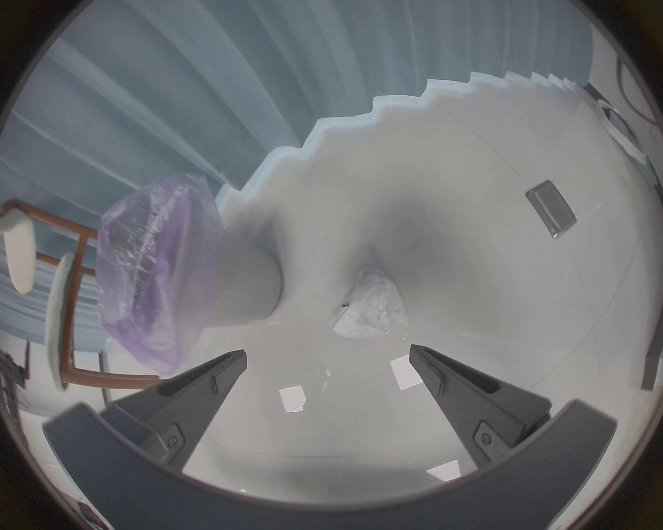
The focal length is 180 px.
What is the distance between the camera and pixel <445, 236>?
11.0 in
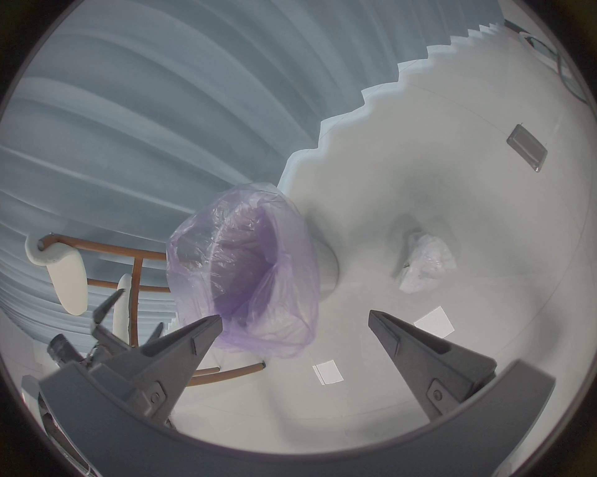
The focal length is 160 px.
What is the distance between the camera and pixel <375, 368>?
10.8 in
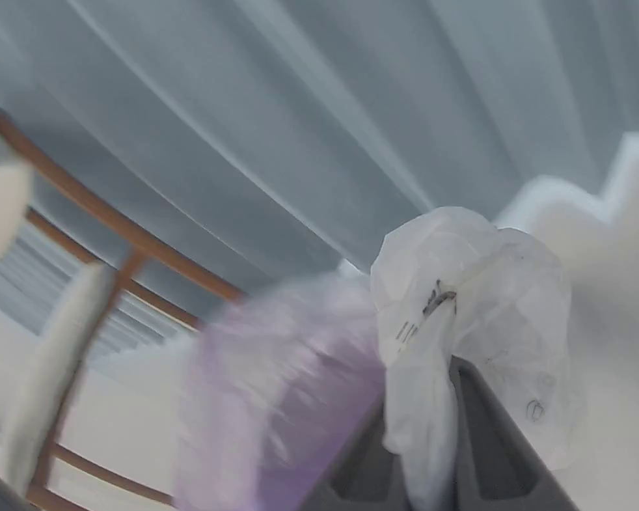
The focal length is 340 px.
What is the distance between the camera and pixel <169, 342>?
51.1 in
